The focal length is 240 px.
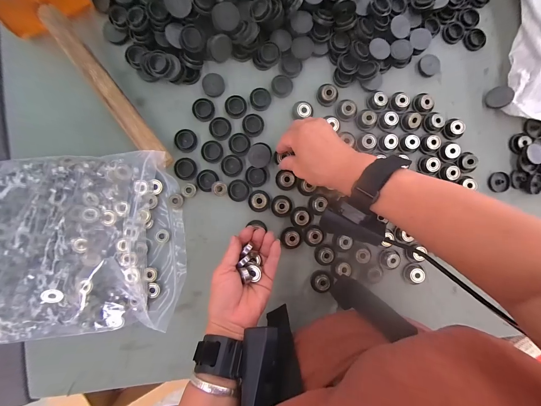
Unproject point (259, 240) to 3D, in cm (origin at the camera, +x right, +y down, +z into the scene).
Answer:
(-1.5, 4.9, 31.8)

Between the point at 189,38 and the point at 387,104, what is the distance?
1.006ft

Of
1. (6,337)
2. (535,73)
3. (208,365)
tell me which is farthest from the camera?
(535,73)

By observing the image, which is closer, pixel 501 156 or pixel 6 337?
pixel 6 337

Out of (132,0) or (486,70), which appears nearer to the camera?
(132,0)

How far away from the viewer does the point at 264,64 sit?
0.364 metres

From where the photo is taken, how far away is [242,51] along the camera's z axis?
1.174 feet

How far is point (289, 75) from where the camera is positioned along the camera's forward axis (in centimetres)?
37.0

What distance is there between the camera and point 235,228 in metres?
0.366

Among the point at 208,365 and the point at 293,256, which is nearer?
the point at 208,365

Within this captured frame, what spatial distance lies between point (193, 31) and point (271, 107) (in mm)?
150

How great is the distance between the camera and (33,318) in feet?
0.950

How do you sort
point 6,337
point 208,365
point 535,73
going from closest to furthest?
point 208,365
point 6,337
point 535,73

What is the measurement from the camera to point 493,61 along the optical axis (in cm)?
39.2

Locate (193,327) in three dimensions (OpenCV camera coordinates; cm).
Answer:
(-11.6, 19.0, 37.0)

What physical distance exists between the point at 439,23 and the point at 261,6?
281 mm

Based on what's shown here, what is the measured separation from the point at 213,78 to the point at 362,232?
29.0 cm

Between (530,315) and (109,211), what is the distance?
443 millimetres

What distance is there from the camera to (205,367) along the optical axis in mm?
247

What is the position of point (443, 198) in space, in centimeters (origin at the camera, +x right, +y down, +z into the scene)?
(15.0, -0.4, 21.1)

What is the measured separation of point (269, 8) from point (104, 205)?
1.145 feet

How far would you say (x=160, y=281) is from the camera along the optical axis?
35.3 cm

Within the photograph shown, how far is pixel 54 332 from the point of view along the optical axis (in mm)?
310
